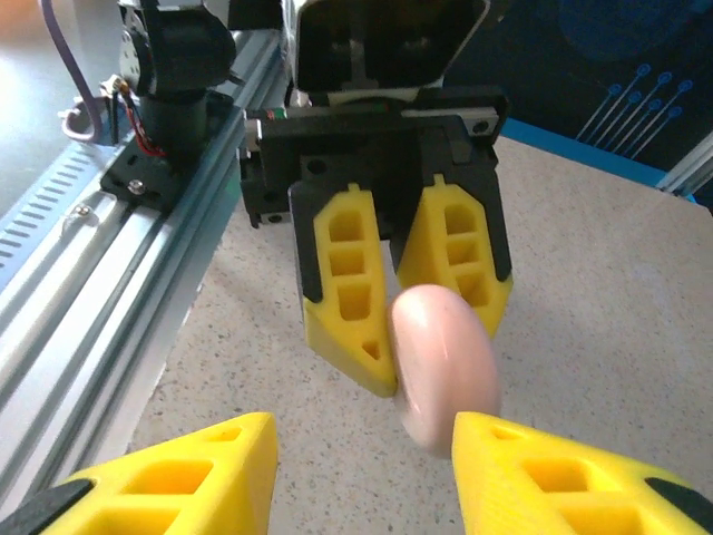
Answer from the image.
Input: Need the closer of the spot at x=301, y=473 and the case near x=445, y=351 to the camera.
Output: case near x=445, y=351
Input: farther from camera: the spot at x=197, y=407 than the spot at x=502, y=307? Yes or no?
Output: Yes.
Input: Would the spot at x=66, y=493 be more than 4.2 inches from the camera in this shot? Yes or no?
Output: No.
